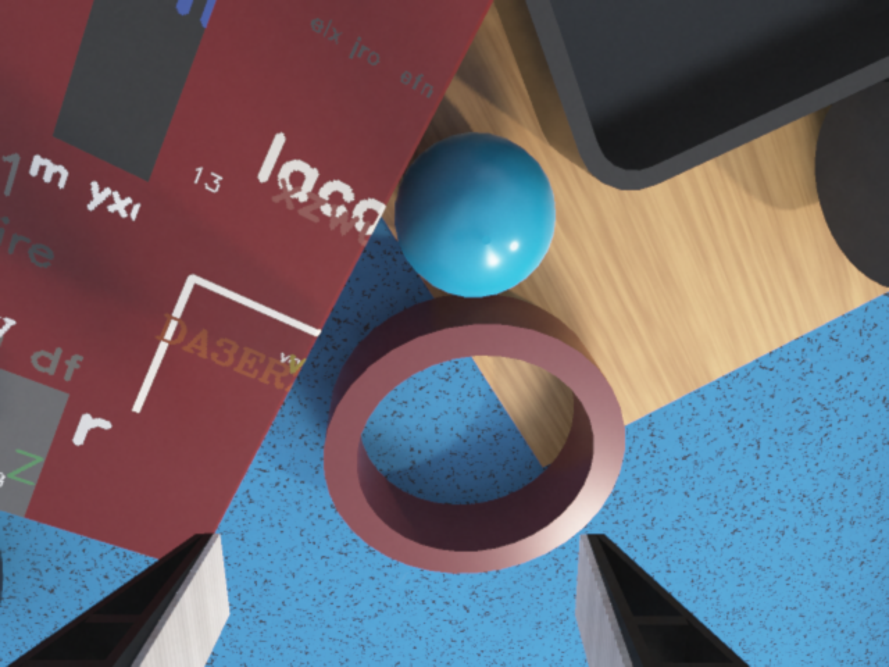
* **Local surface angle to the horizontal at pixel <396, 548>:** 0 deg
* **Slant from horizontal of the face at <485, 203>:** 23 deg
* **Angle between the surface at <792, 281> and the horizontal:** 0 deg
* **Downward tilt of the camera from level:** 64 deg
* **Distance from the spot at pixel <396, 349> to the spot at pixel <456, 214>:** 2 inches
